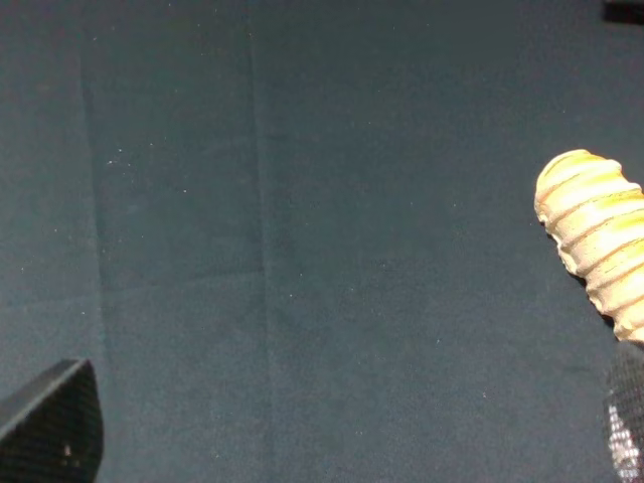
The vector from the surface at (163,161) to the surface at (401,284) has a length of 20 cm.
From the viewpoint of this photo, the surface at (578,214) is 38 cm away.
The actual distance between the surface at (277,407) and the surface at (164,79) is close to 28 cm.
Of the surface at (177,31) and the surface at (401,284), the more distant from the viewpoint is the surface at (177,31).
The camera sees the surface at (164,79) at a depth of 49 cm.
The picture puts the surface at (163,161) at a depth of 45 cm.
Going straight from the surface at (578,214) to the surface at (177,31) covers 35 cm.
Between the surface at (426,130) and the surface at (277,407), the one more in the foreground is the surface at (277,407).
